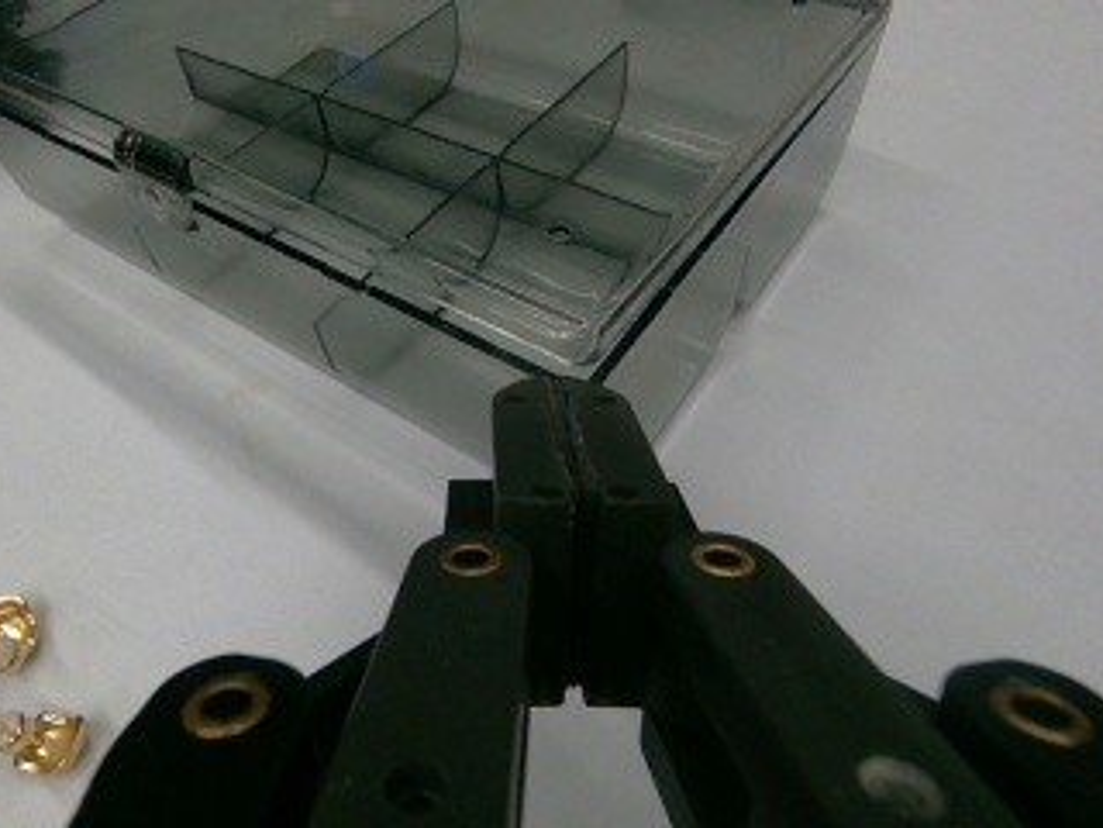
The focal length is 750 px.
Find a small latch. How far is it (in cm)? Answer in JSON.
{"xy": [149, 163], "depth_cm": 14.0}
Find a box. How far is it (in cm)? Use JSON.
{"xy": [480, 191], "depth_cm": 17.6}
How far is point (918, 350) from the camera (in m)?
0.162
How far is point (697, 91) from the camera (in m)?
0.197
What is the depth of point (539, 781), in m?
0.118
